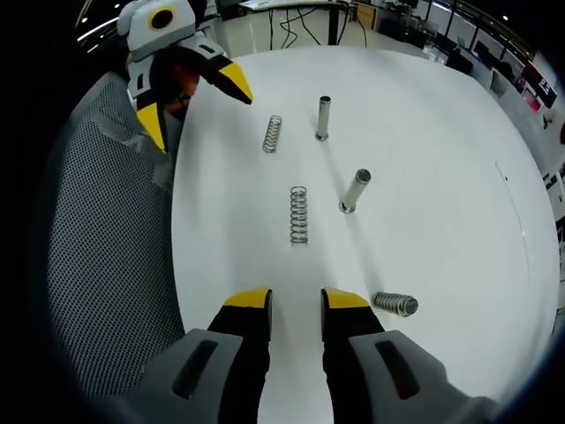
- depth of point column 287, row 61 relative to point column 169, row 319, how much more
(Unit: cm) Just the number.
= 16.1
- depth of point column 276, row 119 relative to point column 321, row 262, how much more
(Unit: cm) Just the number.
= 6.1
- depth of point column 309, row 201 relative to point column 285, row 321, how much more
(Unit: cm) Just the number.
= 4.2
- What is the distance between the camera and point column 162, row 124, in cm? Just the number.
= 12.0
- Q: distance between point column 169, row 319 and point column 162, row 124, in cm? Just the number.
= 20.3
